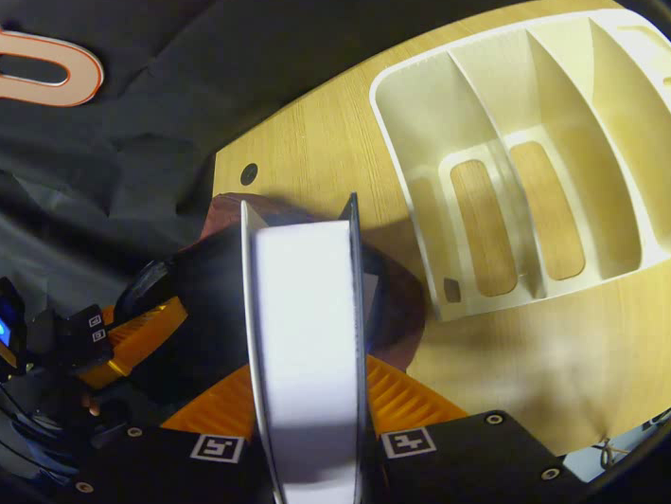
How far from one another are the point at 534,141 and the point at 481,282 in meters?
0.221

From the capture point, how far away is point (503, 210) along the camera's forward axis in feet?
1.140

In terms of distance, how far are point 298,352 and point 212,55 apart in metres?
0.508

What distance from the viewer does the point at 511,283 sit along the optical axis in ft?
1.090

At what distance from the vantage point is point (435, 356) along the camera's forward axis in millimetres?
366

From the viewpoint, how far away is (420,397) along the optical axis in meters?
0.101

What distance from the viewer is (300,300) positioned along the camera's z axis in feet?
0.330

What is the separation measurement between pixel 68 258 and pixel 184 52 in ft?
2.580

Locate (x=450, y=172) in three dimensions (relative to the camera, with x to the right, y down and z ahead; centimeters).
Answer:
(15.8, -12.0, 39.2)

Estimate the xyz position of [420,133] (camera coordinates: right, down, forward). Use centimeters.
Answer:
(10.4, -15.7, 33.4)

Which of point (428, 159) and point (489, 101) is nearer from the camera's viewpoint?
point (489, 101)

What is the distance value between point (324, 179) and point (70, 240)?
0.779m

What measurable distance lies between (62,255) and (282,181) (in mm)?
751

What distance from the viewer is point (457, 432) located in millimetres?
72

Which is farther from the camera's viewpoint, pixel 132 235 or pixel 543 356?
pixel 132 235

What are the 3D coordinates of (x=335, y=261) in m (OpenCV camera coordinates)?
(0.000, 0.003, 0.102)

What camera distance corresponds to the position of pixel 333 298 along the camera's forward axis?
0.101 metres

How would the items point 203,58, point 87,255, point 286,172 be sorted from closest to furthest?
point 203,58
point 286,172
point 87,255

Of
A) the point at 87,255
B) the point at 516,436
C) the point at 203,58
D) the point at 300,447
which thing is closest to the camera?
the point at 516,436

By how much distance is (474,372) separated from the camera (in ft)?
1.098

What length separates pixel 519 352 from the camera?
1.011 feet

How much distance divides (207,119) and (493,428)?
697 mm

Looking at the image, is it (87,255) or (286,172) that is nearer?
(286,172)
